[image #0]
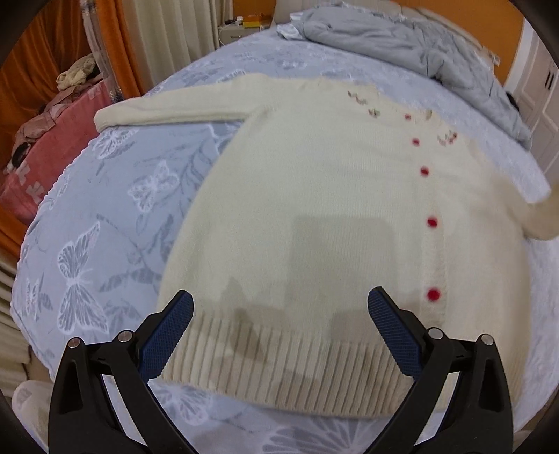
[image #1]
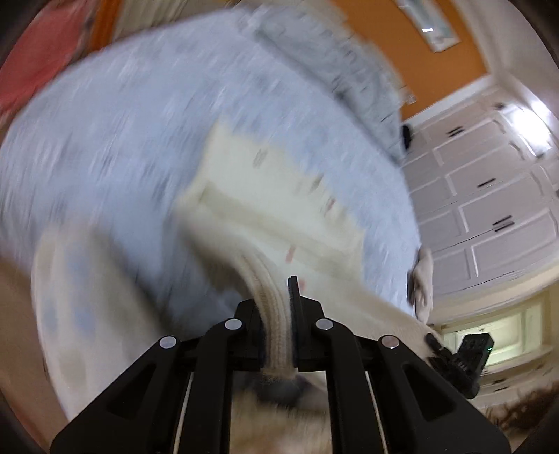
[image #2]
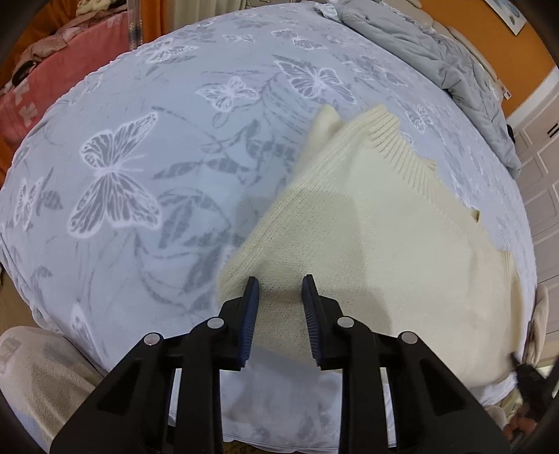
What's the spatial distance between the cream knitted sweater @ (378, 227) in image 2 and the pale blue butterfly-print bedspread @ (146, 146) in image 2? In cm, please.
22.6
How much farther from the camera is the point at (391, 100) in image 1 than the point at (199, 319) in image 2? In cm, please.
138.3
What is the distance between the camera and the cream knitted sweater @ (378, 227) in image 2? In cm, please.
18.5
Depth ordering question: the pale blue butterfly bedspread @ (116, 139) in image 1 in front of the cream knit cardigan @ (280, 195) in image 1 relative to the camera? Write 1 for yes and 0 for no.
1
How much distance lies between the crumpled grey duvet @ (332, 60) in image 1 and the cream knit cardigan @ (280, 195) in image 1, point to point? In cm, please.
134.3
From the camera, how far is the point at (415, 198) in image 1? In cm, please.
196.0
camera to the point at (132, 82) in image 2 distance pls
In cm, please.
18.3
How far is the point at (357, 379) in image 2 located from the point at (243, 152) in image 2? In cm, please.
18.2
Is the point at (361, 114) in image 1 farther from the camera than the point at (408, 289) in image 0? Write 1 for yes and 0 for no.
1
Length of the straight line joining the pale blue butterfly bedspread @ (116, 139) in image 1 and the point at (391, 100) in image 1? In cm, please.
205.9
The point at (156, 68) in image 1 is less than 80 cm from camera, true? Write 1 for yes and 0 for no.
1
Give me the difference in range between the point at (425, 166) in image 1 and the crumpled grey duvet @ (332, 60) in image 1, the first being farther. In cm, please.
80.1
